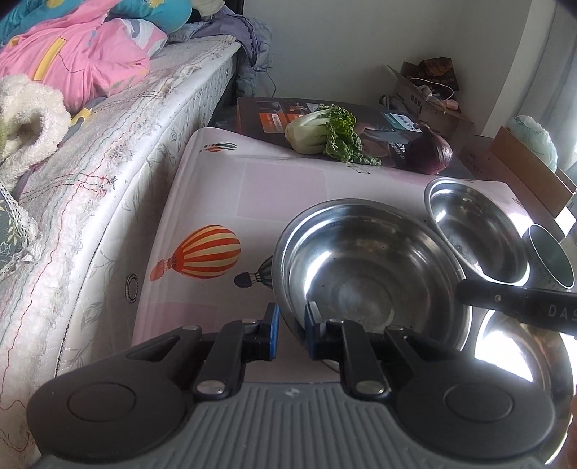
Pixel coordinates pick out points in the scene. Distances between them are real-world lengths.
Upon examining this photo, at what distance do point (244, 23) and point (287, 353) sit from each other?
1372 mm

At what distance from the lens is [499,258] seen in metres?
0.272

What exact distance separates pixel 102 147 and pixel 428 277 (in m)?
0.371

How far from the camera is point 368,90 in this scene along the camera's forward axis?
147.4 cm

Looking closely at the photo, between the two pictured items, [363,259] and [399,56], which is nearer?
[363,259]

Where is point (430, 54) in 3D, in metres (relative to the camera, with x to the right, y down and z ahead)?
(0.891, -1.233, 1.220)

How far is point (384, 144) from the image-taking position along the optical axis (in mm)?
541

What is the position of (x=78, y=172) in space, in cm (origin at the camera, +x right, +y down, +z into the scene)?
(-23.0, -8.1, 21.6)

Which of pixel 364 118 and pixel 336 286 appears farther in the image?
pixel 364 118

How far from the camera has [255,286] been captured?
0.225 meters

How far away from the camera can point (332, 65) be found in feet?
4.428

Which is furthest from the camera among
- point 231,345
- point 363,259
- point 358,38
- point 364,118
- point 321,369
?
point 358,38

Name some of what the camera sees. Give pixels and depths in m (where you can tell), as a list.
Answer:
- red onion [431, 152]: 0.432 m
- flat box [260, 115]: 0.542 m
- bok choy [325, 134]: 0.409 m
- mattress [108, 188]: 0.244 m
- teal bowl [552, 256]

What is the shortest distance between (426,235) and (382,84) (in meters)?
1.679

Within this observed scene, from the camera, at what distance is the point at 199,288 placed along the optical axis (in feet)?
0.713

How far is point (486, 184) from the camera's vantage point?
460mm

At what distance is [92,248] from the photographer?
0.726 ft

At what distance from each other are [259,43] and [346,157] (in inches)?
41.66
